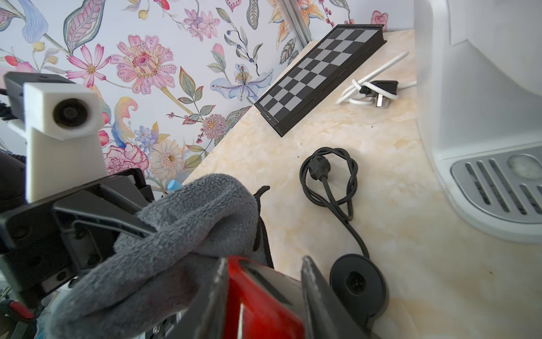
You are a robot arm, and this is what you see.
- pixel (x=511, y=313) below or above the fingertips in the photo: Below.
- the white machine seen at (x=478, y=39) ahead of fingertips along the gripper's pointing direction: 10cm.
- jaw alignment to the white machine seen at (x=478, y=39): 16cm right; 10cm up.
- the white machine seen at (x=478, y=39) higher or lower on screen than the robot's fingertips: Higher.
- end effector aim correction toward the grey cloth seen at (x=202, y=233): 4cm left; 1cm up.
